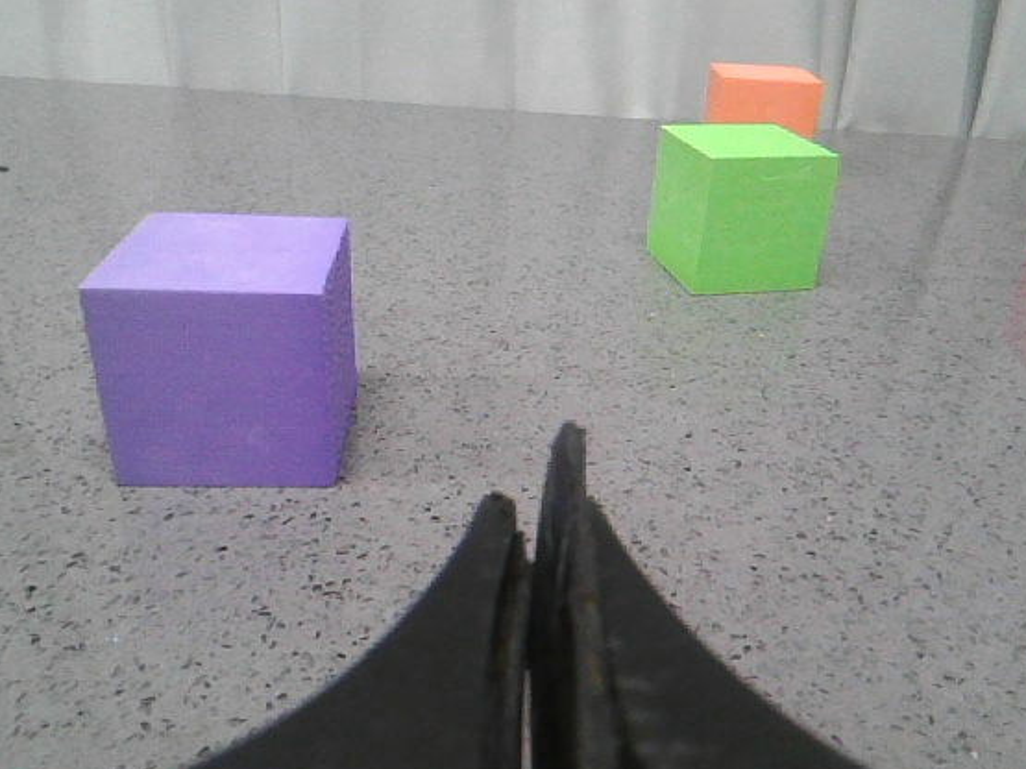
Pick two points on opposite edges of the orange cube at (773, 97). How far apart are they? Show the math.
Physical size ≈ 7.1 cm
Edge pixels: (707, 87), (818, 105)
Size in the image = sqrt((818 - 707)^2 + (105 - 87)^2) = 112 px
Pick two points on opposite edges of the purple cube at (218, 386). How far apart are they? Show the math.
Physical size ≈ 8.2 cm
Edge pixels: (218, 215), (218, 485)
Size in the image = 485 - 215 = 270 px
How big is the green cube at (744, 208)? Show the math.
Physical size ≈ 8.2 cm
Edge pixels: (651, 208), (829, 208)
Size in the image = 829 - 651 = 178 px
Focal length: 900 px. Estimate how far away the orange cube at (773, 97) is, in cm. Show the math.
Distance = focal length * physical size / size in the image = 900 * 7.1 / 112 = 57.1 cm
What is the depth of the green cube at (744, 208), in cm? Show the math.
Distance = focal length * physical size / size in the image = 900 * 8.2 / 178 = 41.5 cm
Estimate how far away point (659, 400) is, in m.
0.315
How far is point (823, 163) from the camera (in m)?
0.389
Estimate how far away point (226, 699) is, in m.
0.189
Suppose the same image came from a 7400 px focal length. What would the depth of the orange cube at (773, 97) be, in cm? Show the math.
Distance = focal length * physical size / size in the image = 7400 * 7.1 / 112 = 469.1 cm
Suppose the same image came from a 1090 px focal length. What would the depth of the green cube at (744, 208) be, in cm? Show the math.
Distance = focal length * physical size / size in the image = 1090 * 8.2 / 178 = 50.2 cm
